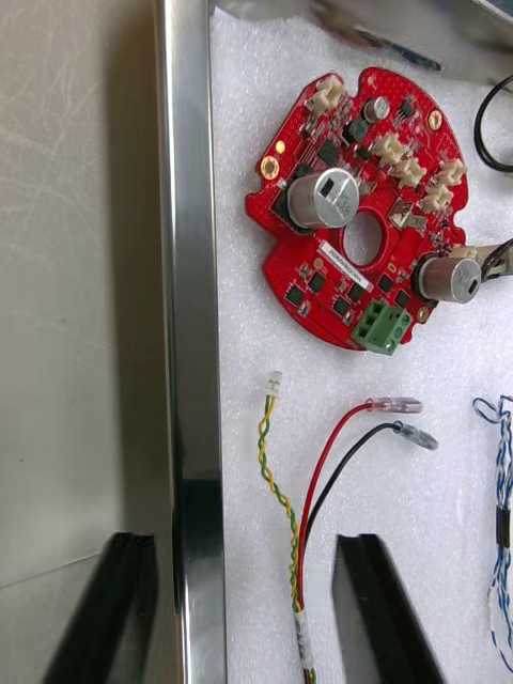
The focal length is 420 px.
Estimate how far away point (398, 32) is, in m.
0.141
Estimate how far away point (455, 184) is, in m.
0.147
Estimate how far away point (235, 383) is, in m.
0.131
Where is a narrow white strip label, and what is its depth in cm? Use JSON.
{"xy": [337, 260], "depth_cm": 13.7}
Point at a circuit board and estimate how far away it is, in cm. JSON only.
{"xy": [414, 174], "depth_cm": 13.6}
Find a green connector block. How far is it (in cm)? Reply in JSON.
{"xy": [379, 326], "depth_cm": 14.1}
